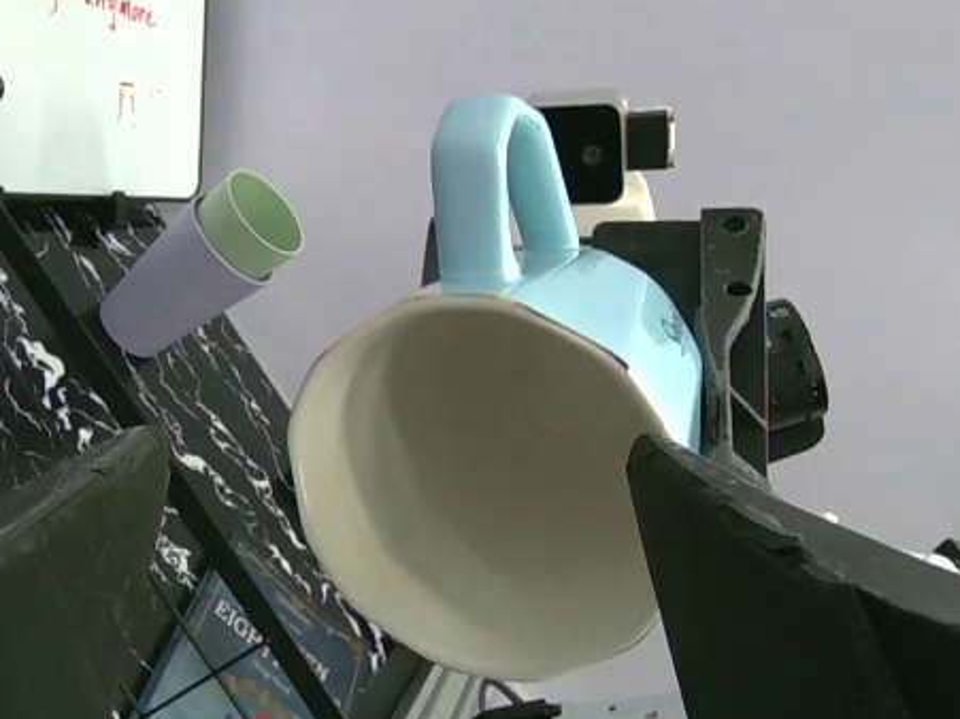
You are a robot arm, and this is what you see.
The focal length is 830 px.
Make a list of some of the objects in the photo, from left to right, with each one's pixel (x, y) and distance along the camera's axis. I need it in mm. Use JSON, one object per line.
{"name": "purple cup", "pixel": [179, 283], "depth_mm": 629}
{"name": "green cup", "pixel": [243, 220], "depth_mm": 603}

